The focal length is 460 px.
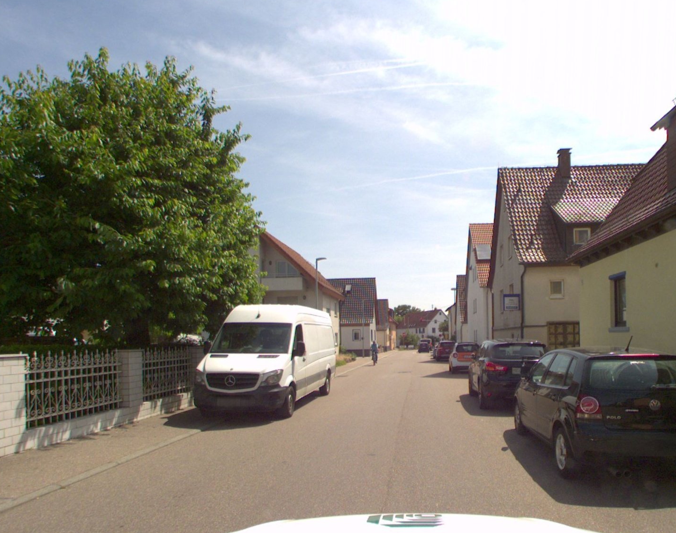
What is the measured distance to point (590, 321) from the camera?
1252cm

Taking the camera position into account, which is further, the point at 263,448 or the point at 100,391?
the point at 100,391

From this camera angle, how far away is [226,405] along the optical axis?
921 centimetres

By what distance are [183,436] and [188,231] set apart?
4.13 m

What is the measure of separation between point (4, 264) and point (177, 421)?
4008mm

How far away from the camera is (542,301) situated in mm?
20422

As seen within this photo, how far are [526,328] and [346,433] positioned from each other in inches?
607

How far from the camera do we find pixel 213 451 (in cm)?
691

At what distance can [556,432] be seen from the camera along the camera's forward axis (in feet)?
16.2

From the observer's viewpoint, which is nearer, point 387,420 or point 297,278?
point 387,420

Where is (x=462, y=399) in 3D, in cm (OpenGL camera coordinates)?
(330, -344, -1140)

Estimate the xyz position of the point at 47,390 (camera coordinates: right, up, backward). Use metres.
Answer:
(-4.64, -2.05, -7.92)

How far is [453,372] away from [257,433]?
15.3 meters

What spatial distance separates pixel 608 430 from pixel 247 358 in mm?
7369

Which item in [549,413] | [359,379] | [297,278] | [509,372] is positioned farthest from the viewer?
[297,278]

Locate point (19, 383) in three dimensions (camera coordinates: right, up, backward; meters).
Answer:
(-4.52, -1.72, -7.10)

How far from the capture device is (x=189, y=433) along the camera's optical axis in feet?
27.4

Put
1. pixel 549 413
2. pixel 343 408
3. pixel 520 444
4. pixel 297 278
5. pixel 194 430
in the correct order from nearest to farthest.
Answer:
pixel 549 413, pixel 520 444, pixel 194 430, pixel 343 408, pixel 297 278

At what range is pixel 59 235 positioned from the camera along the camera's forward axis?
8.68 metres

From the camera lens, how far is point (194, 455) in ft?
22.2

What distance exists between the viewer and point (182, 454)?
6.82 m

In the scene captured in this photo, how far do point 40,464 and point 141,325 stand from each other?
6.47 m
